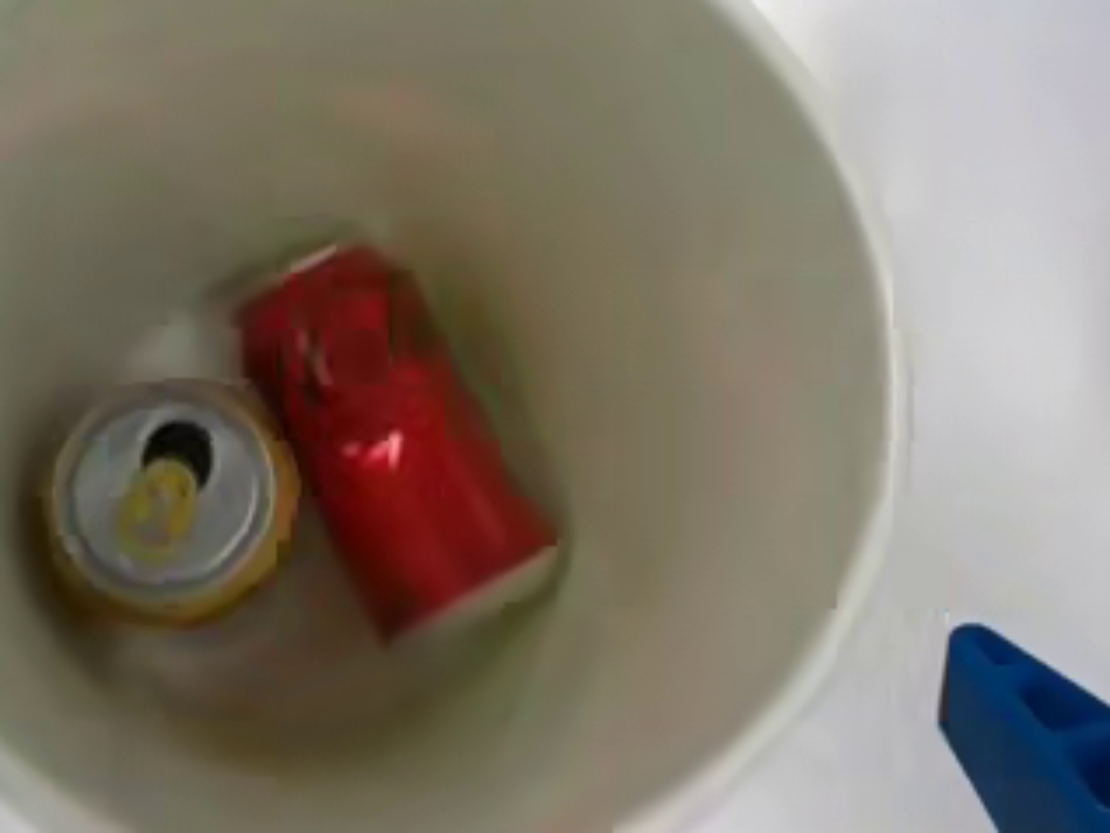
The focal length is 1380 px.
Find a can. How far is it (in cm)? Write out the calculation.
Pixel: (358, 379)
Endpoints: (302, 259), (484, 614)
Span in pixels = √((484 − 302)² + (614 − 259)²) = 399 px
Real span ≈ 11.5 cm
Depth = focal length × real span ÷ span in pixels = 1380 × 11.5 ÷ 399 = 39.8 cm
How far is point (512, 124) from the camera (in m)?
0.351
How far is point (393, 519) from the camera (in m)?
0.368
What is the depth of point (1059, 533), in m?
0.521
